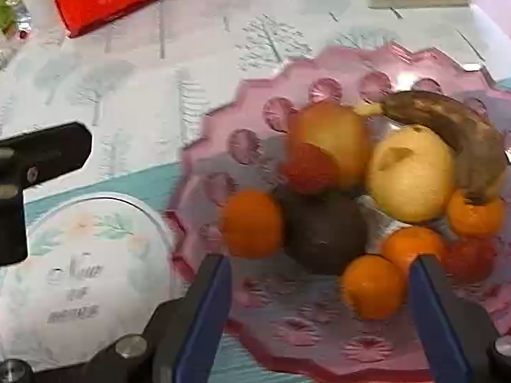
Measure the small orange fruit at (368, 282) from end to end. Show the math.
Real span: about 4.0 cm
Endpoints: (349, 263), (397, 310)
Span in pixels = sqrt((397 - 349)^2 + (310 - 263)^2) = 67 px
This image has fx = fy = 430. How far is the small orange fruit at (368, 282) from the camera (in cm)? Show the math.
Depth = focal length * real span / span in pixels = 430 * 4.0 / 67 = 25.7 cm
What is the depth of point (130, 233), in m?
0.34
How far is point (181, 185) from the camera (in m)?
0.28
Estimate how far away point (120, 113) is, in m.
0.44
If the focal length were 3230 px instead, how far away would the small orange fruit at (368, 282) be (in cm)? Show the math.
Depth = focal length * real span / span in pixels = 3230 * 4.0 / 67 = 192.8 cm
